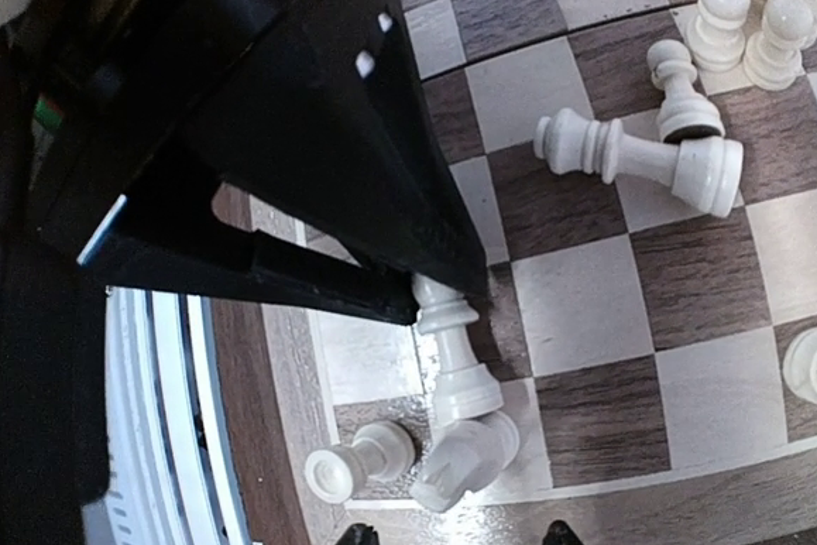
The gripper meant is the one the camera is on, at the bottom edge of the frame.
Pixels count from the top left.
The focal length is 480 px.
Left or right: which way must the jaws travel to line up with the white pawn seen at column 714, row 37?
Right
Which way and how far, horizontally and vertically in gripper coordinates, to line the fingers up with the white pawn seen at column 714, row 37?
0.06 m to the right; 0.10 m up
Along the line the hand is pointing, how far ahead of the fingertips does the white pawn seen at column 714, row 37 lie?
0.05 m
